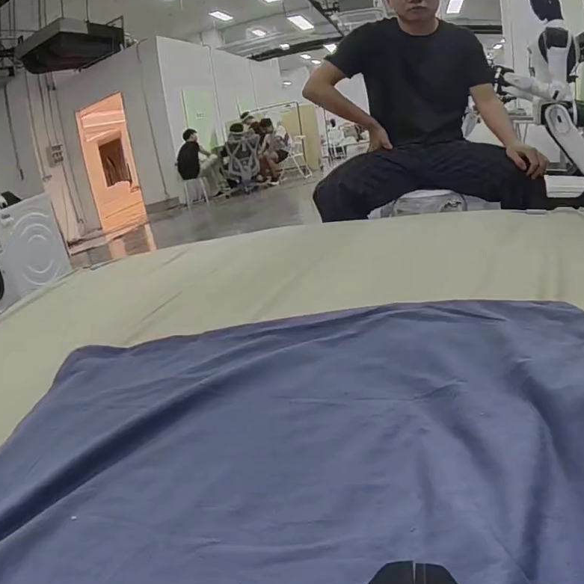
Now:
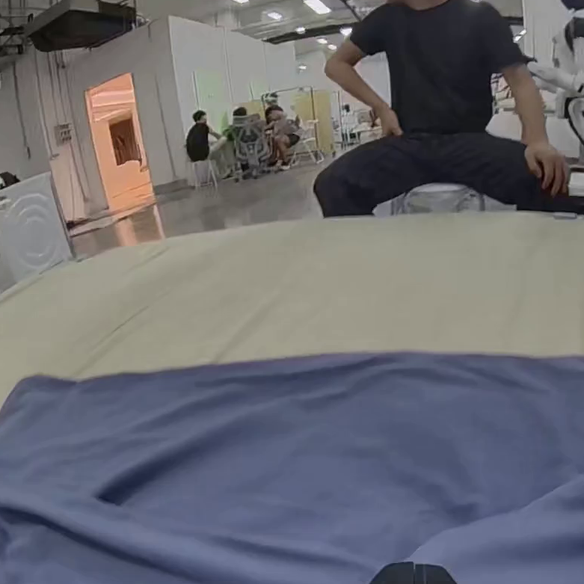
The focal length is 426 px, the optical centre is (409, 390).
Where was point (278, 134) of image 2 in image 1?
[267, 150]
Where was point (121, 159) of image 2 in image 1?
[111, 180]
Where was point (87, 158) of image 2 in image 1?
[78, 178]
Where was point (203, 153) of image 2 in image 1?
[193, 171]
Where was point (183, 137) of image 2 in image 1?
[174, 156]
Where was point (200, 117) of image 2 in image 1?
[190, 135]
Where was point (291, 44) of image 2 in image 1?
[275, 61]
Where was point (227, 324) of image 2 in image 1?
[253, 302]
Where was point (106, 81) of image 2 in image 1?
[96, 101]
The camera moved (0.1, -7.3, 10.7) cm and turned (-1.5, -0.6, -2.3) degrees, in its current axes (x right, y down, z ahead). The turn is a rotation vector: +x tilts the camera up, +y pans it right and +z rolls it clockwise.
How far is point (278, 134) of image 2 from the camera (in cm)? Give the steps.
Match in image 1: (267, 150)
Lens distortion: too large to triangulate
Estimated depth ~ 547.0 cm
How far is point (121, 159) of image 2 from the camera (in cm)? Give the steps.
Match in image 1: (111, 180)
Lens distortion: too large to triangulate
Estimated depth ~ 549.9 cm
